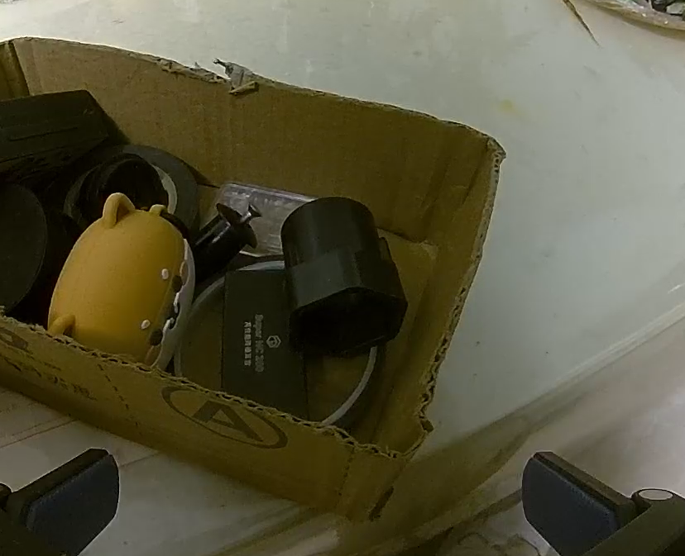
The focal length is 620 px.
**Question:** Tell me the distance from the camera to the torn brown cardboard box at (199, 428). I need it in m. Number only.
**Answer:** 0.184

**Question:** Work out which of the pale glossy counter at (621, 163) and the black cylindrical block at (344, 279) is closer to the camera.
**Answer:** black cylindrical block

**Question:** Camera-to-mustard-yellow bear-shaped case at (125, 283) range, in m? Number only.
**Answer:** 0.203

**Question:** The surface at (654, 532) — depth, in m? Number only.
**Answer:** 0.073

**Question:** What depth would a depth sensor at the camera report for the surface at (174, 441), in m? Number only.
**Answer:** 0.206

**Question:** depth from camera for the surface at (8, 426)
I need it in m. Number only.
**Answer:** 0.225

